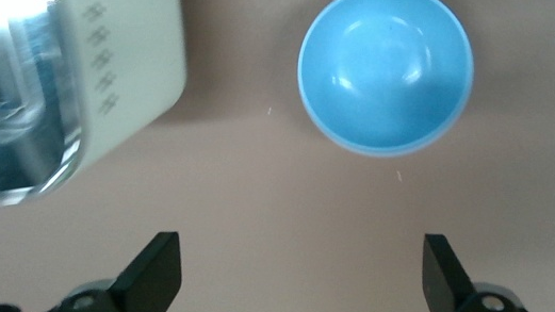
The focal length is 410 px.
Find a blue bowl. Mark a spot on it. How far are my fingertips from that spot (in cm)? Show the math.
Where the fingertips would meet: at (301, 258), depth ≈ 16.4 cm
Blue bowl: at (386, 60), depth ≈ 35.3 cm
Forward = object depth − fingertip depth = 35.3 − 16.4 = 18.9 cm
Right of the fingertips ≈ 6.1 cm
Down from the fingertips ≈ -9.8 cm
Total distance = √(forward² + right² + down²) = √(18.9² + 6.1² + (-9.8)²) = 22.1 cm
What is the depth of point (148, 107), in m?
0.297
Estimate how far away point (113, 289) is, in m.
0.116
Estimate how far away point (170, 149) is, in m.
0.400
